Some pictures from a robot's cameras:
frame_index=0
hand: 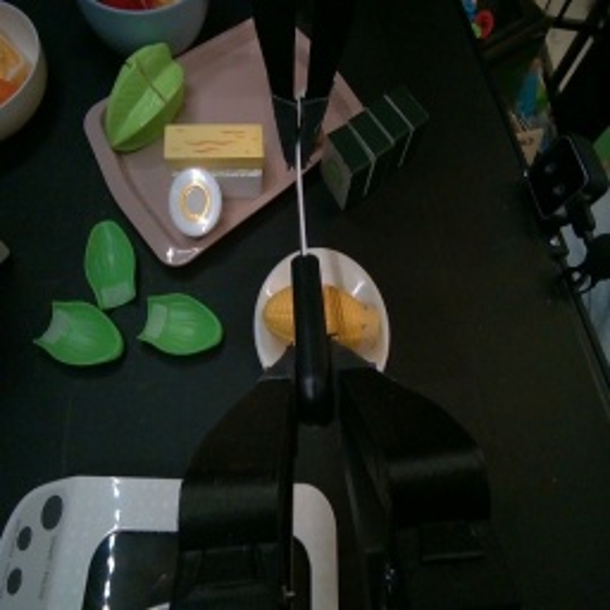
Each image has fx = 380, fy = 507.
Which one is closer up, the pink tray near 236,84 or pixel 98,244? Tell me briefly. That's pixel 98,244.
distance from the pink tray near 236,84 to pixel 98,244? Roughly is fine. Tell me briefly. Close to 0.16 m.
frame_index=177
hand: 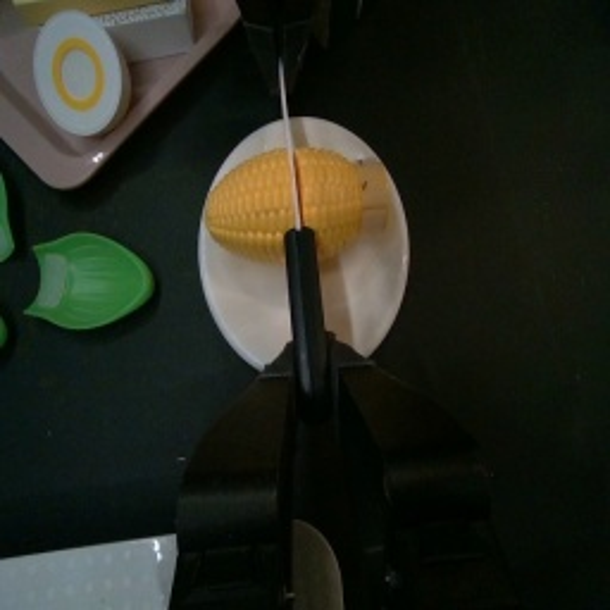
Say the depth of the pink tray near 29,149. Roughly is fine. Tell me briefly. 0.17 m, roughly.
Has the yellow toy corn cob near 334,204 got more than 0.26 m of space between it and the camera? No
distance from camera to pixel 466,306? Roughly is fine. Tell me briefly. Its depth is about 0.18 m.
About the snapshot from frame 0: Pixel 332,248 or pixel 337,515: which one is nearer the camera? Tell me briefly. Pixel 337,515 is closer.
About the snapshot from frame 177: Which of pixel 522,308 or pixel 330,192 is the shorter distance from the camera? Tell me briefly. pixel 330,192
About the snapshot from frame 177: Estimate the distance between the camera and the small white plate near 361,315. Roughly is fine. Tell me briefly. About 0.17 m.
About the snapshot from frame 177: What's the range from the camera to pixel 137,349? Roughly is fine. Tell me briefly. Somewhere near 0.17 m.
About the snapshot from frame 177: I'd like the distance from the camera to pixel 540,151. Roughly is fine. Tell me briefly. That's 0.19 m.
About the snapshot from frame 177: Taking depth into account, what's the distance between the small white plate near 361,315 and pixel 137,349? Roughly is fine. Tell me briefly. Estimated: 0.10 m.
